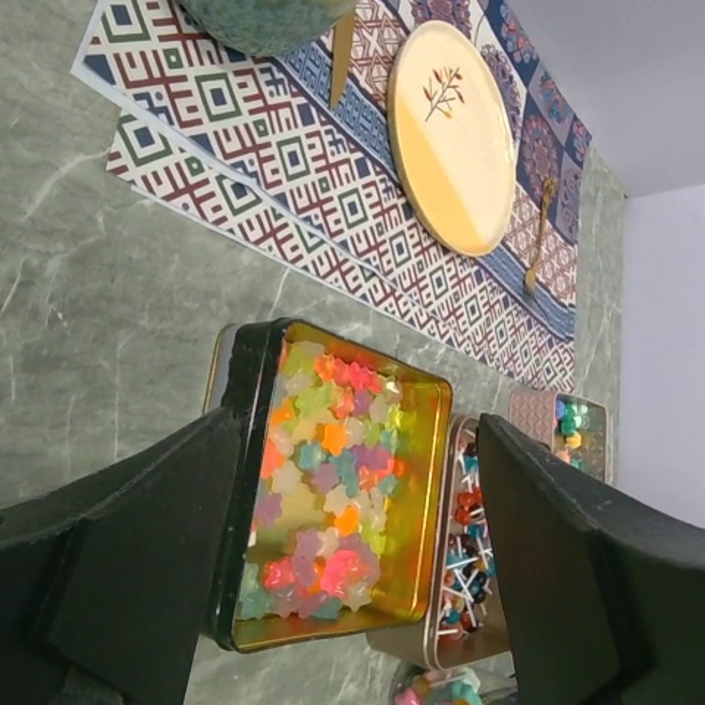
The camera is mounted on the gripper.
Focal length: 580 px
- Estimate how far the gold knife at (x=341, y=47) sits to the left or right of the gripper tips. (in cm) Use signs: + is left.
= +2.7
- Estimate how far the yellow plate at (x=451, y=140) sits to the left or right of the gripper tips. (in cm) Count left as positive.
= -6.6
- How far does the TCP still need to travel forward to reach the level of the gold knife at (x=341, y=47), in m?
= 0.356
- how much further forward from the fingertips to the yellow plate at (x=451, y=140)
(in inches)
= 15.8
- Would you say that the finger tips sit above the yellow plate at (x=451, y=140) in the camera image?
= no
